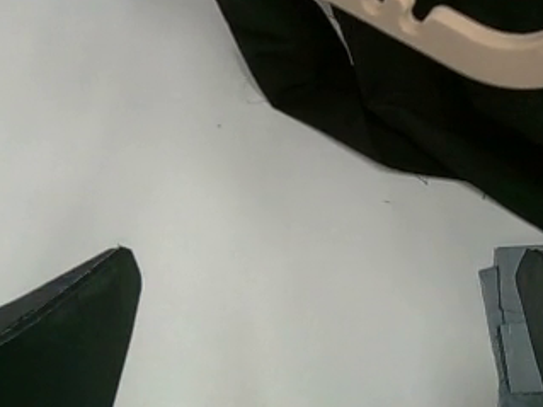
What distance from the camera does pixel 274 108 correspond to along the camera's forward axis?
598mm

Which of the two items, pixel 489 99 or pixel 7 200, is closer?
pixel 489 99

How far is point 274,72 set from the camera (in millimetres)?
581

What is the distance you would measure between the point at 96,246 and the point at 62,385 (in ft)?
1.39

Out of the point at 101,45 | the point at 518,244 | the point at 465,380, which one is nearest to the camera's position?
the point at 465,380

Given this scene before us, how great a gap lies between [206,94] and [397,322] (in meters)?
0.27

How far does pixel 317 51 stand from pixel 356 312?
214 mm

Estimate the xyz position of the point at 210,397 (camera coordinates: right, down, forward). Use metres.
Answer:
(-0.040, 0.131, 0.457)

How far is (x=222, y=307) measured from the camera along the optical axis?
0.49 meters

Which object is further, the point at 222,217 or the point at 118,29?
the point at 118,29

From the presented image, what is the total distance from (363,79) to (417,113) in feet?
0.18

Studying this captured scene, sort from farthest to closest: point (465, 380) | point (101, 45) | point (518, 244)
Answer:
point (101, 45) > point (518, 244) > point (465, 380)

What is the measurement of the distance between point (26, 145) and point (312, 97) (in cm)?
24.7

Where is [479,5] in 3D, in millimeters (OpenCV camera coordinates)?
(140, -133, 432)

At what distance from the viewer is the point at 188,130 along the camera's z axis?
1.927ft

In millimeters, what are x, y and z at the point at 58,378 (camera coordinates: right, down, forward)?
(-34, 28, 111)

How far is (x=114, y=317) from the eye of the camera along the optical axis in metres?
0.14

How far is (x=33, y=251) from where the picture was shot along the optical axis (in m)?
0.53

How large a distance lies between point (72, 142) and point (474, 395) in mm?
384

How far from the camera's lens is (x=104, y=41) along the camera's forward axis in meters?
0.65

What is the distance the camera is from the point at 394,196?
54.2 centimetres

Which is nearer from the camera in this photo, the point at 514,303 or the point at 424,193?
the point at 514,303

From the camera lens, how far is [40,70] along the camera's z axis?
0.63m
